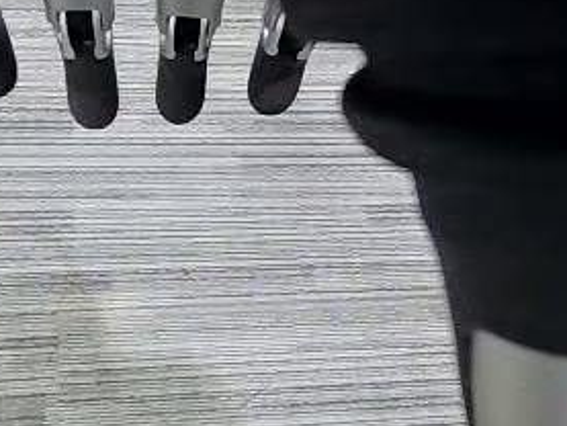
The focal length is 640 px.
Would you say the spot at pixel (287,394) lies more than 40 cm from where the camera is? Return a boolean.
True
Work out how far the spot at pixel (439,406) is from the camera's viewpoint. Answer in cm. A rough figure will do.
Approx. 60 cm.
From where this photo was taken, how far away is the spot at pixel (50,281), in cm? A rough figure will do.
Approx. 54 cm.
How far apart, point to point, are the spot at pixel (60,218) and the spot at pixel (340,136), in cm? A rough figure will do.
Approx. 30 cm.
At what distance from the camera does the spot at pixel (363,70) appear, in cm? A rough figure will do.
Approx. 8 cm.
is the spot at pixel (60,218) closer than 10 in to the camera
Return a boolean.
False
